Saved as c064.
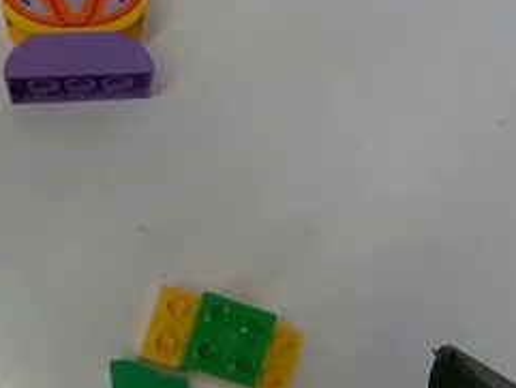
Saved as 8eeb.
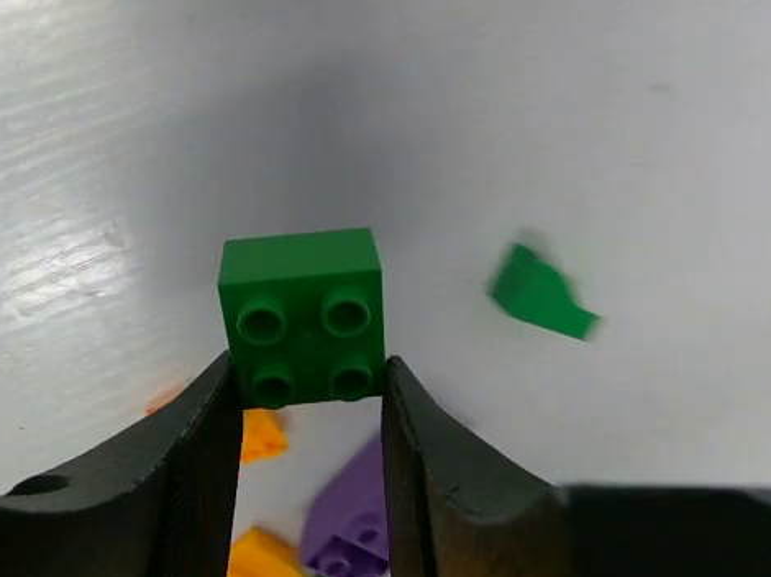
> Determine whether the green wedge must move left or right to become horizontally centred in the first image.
right
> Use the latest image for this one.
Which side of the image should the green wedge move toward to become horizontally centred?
left
